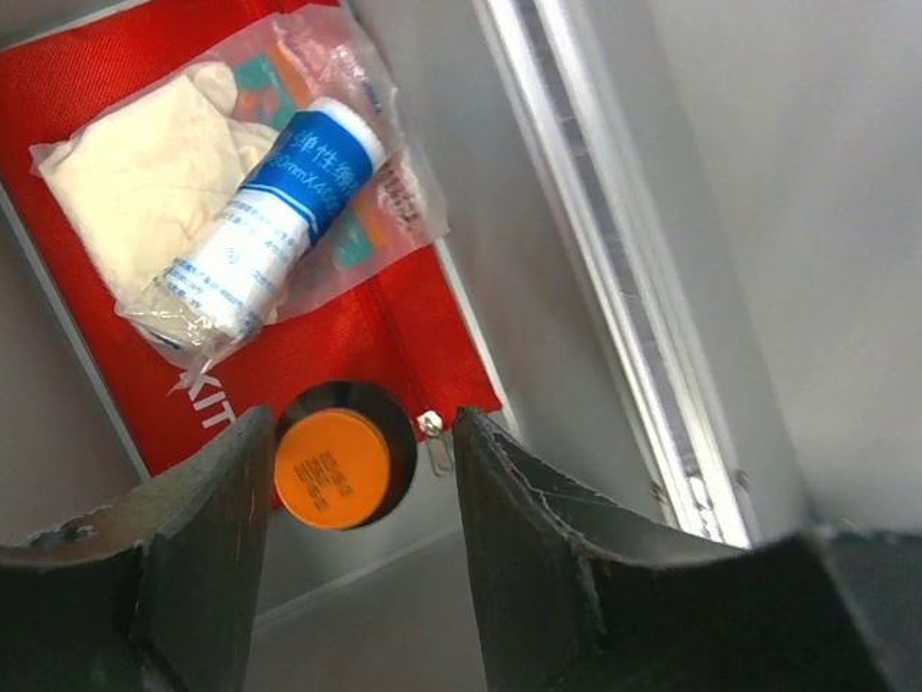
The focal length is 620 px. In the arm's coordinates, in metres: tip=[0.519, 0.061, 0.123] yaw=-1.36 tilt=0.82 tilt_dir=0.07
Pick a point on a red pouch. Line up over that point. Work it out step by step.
Red pouch: pixel (383, 338)
Spot straight below the gripper: (361, 415)
Gap right in the image ≈ 0.022 m
Gap up in the image ≈ 0.014 m
Image right, in the arm's axes = (cos(yaw), sin(yaw)) = (cos(-1.36), sin(-1.36)) = (0.209, -0.978)
Image up, in the arm's axes = (-sin(yaw), cos(yaw)) = (0.978, 0.209)
Move = gap right × image right + gap up × image up = 0.022 × (0.209, -0.978) + 0.014 × (0.978, 0.209) = (0.018, -0.019) m
New position = tip + move = (0.519, 0.061) + (0.018, -0.019) = (0.537, 0.042) m
Length of the move = √(0.018² + (-0.019)²) = 0.026 m
Lined up before moving (within 0.02 m)? 0.026 ≥ 0.02, so no
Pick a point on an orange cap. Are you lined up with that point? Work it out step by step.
Orange cap: pixel (333, 454)
Spot straight below the gripper: (361, 415)
Gap right in the image ≈ -0.006 m
Gap up in the image ≈ -0.009 m
Image right, in the arm's axes = (cos(yaw), sin(yaw)) = (cos(-1.36), sin(-1.36)) = (0.209, -0.978)
Image up, in the arm's axes = (-sin(yaw), cos(yaw)) = (0.978, 0.209)
Move = gap right × image right + gap up × image up = -0.006 × (0.209, -0.978) + (-0.009) × (0.978, 0.209) = (-0.010, 0.004) m
New position = tip + move = (0.519, 0.061) + (-0.010, 0.004) = (0.509, 0.065) m
Length of the move = √((-0.010)² + 0.004²) = 0.011 m
Lined up (within 0.02 m)? 0.011 < 0.02, so yes
